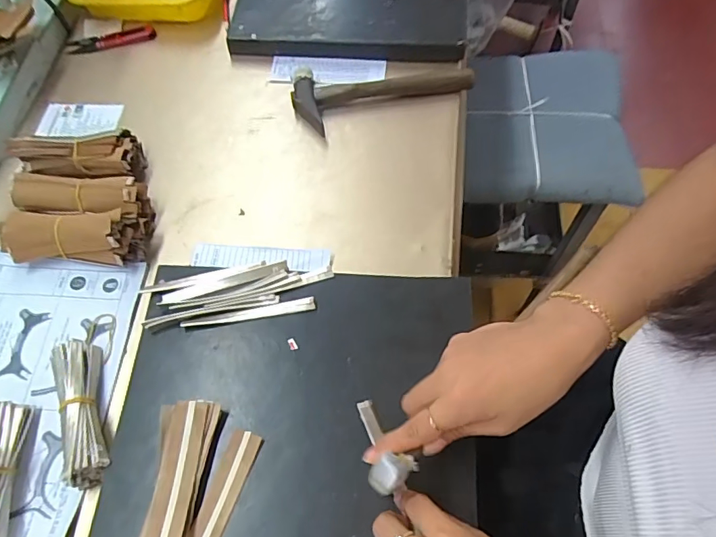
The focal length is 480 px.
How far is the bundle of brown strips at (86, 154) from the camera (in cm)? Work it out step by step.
Edges: (10, 151), (145, 156)
Actual size ~ 14.7 cm
Size in pixels = sqrt((145 - 10)**2 + (156 - 151)**2) = 135 px
Distance = focal length * actual size / size in pixels = 480 * 14.7 / 135 = 52.3 cm
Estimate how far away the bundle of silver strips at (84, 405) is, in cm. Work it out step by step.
Edges: (75, 339), (90, 489)
Actual size ~ 13.2 cm
Size in pixels = sqrt((90 - 75)**2 + (489 - 339)**2) = 151 px
Distance = focal length * actual size / size in pixels = 480 * 13.2 / 151 = 42.0 cm
